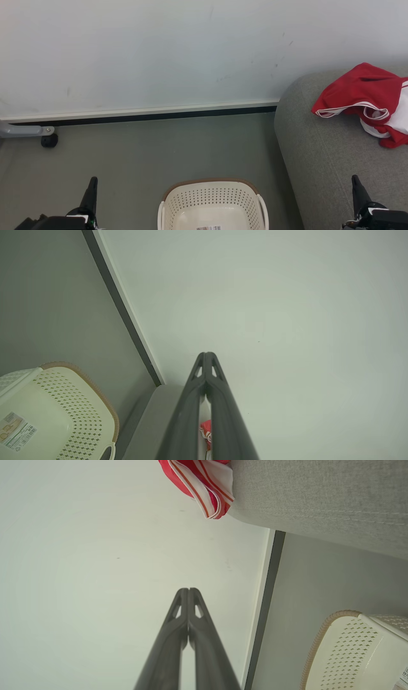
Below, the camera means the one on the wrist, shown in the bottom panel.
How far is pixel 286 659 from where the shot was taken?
695 mm

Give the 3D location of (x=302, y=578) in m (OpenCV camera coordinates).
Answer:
(0.329, 0.011, 0.630)

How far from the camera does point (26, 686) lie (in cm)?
71.4

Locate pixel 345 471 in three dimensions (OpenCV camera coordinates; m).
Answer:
(0.103, -0.075, 0.138)

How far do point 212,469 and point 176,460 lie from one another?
0.229ft

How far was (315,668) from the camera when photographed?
423 mm

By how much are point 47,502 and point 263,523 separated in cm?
59.8

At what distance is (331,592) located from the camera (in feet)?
1.724

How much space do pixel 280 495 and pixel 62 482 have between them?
590mm

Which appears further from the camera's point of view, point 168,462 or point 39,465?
point 39,465

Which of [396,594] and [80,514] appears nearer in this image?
[396,594]

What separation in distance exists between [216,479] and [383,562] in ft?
1.319

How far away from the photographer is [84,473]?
511mm

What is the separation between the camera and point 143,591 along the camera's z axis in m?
0.675

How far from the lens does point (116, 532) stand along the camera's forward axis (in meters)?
0.585

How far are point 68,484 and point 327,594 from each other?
31.76 inches

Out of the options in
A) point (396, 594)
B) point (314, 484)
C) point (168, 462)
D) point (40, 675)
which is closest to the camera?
point (314, 484)

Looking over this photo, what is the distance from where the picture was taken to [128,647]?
2.472 feet

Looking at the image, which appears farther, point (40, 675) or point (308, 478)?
point (40, 675)

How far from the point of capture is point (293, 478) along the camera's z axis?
0.619ft

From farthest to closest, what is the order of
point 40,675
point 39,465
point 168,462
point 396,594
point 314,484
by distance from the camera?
1. point 40,675
2. point 39,465
3. point 396,594
4. point 168,462
5. point 314,484

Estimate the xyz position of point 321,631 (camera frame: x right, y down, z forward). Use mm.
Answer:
(244, 118, 382)

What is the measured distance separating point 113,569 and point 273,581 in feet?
1.993
